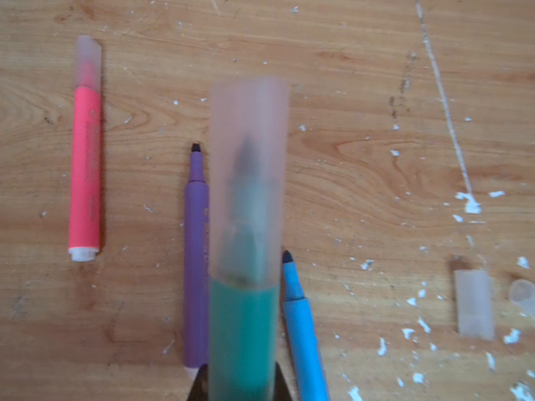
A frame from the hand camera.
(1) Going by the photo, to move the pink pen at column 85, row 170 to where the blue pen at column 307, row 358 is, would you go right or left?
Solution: Right
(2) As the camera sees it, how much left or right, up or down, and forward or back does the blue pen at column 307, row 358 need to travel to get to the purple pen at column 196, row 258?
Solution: Left by 0.059 m; up by 0.048 m; forward by 0.010 m
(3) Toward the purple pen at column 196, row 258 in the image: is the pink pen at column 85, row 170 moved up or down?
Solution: Down
